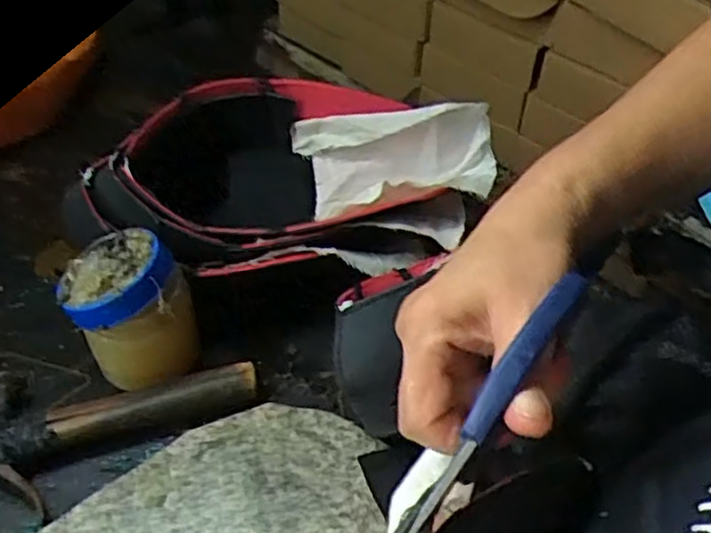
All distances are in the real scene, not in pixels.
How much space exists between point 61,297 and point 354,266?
8.07 inches

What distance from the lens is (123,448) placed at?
483 millimetres

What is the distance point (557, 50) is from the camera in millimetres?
1009

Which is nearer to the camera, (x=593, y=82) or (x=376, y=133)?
(x=376, y=133)

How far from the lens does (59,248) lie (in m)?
0.64

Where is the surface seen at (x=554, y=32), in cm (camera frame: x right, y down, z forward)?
(27.0, -31.7, 96.8)

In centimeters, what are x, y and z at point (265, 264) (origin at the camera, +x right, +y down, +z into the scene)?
(-6.5, -0.2, 52.3)

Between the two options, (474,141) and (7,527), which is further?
(474,141)

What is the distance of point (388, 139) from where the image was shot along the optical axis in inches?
23.09

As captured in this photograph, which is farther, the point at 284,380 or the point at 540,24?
the point at 540,24

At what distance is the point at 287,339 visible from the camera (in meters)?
0.54

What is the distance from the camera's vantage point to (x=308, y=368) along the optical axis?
1.781ft

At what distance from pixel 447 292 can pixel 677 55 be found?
16.2 cm

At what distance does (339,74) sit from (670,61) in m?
1.29

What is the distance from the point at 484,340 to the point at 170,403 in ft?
0.92

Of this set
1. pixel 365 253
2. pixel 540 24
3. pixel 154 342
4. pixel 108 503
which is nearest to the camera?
pixel 108 503

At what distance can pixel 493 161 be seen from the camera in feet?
1.93

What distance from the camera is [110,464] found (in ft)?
1.57

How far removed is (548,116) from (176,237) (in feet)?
2.49

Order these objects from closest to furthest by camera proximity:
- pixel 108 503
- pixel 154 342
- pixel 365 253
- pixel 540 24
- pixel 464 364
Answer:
pixel 464 364
pixel 108 503
pixel 154 342
pixel 365 253
pixel 540 24

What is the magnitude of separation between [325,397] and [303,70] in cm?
124.5

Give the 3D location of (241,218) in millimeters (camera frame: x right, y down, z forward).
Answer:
(-104, -43, 650)

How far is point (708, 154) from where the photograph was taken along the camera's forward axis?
31.4 centimetres
